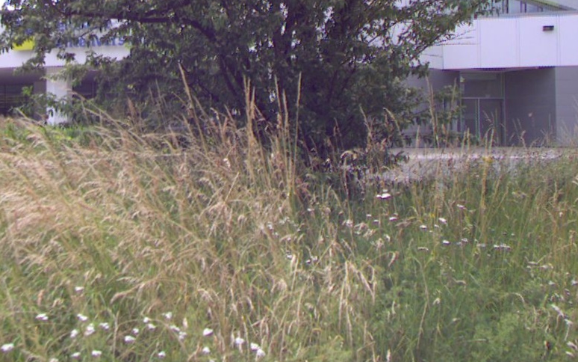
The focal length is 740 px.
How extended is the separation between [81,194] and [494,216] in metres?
3.99

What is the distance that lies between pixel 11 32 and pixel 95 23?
86.2 inches

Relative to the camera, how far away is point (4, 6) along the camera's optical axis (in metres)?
7.59

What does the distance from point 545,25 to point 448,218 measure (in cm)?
3181

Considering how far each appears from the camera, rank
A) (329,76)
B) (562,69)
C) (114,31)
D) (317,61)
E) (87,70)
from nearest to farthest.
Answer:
(317,61) → (329,76) → (114,31) → (87,70) → (562,69)

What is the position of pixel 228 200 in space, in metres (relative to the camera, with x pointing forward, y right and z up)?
(5.44, -0.45, -0.13)

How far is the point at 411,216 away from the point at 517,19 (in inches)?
1247

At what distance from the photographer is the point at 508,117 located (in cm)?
3901

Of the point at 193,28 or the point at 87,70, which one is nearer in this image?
the point at 193,28

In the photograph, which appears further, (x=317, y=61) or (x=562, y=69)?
(x=562, y=69)

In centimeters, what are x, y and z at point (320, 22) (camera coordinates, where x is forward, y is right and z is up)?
(832, 34, 169)

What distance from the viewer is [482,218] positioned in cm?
672

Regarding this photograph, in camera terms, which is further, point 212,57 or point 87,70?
point 87,70

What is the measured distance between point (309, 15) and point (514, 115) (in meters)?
32.4

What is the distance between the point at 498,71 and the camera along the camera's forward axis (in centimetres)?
3914

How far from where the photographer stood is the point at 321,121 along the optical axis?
736 cm

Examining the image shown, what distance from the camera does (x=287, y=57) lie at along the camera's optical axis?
25.2 feet

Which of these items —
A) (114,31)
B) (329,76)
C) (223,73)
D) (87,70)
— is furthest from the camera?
(87,70)

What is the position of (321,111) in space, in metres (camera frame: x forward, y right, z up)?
(8.22, 0.33, 0.72)

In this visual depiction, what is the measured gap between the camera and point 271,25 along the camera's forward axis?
717 cm

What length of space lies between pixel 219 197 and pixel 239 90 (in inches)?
154

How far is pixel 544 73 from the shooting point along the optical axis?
36800mm

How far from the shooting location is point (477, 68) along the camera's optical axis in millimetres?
38280
